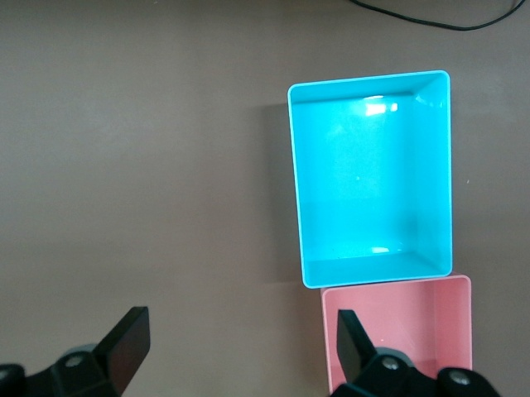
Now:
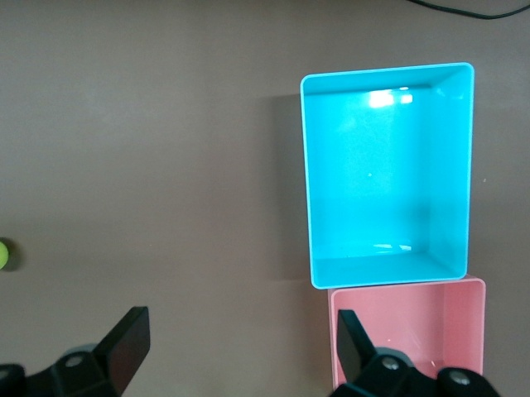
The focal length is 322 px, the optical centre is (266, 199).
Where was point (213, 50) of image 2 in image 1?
[205, 63]
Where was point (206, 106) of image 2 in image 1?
[200, 116]
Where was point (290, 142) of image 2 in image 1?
[280, 149]
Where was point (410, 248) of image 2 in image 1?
[398, 248]
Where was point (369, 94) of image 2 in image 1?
[354, 102]
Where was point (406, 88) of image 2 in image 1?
[389, 96]
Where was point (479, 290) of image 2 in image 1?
[465, 287]
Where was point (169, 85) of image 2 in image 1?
[164, 97]
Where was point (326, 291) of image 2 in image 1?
[319, 291]
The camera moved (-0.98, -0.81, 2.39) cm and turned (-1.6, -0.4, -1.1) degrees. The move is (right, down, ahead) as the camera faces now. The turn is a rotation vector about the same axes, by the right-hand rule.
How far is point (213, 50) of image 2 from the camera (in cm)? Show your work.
Same point in image 1: (205, 63)
Lens distortion: small
Corrected for the turn = (205, 63) rotated by (1.6, 0.4, 1.1) degrees = (209, 51)
Shift in x = 209 − 213 = -4 px, too small to triangulate
Depth ≈ 53.4 cm
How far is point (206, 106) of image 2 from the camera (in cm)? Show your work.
Same point in image 1: (200, 116)
Lens distortion: small
Corrected for the turn = (200, 116) rotated by (1.6, 0.4, 1.1) degrees = (204, 105)
Shift in x = 204 − 206 = -2 px, too small to triangulate
Depth ≈ 55.0 cm
